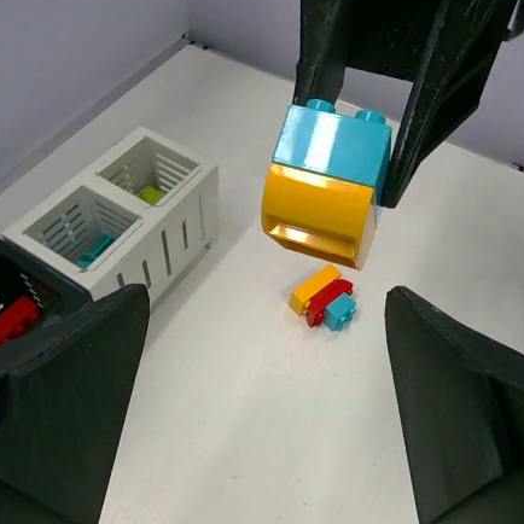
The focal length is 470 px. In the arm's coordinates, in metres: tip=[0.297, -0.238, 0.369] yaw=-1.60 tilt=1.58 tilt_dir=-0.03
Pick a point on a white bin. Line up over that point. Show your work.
White bin: at (159, 237)
Spot straight below the gripper: (235, 512)
Gap right in the picture ≈ -0.089 m
Gap up in the picture ≈ 0.214 m
Picture right, in the arm's axes = (cos(yaw), sin(yaw)) = (cos(-1.60), sin(-1.60)) = (-0.029, -1.000)
Picture up, in the arm's axes = (-sin(yaw), cos(yaw)) = (1.000, -0.029)
Move = gap right * picture right + gap up * picture up = -0.089 * (-0.029, -1.000) + 0.214 * (1.000, -0.029) = (0.217, 0.083) m
New position = tip + move = (0.297, -0.238) + (0.217, 0.083) = (0.514, -0.155) m
Length of the move = sqrt(0.217^2 + 0.083^2) = 0.232 m
Lined up to begin with (within 0.02 m)? 0.232 >= 0.02, so no
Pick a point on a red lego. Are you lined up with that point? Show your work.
Red lego: at (335, 289)
Spot straight below the gripper: (235, 512)
Gap right in the picture ≈ 0.098 m
Gap up in the picture ≈ 0.220 m
Picture right, in the arm's axes = (cos(yaw), sin(yaw)) = (cos(-1.60), sin(-1.60)) = (-0.029, -1.000)
Picture up, in the arm's axes = (-sin(yaw), cos(yaw)) = (1.000, -0.029)
Move = gap right * picture right + gap up * picture up = 0.098 * (-0.029, -1.000) + 0.220 * (1.000, -0.029) = (0.217, -0.104) m
New position = tip + move = (0.297, -0.238) + (0.217, -0.104) = (0.514, -0.342) m
Length of the move = sqrt(0.217^2 + (-0.104)^2) = 0.241 m
Lined up (within 0.02 m)? 0.241 >= 0.02, so no
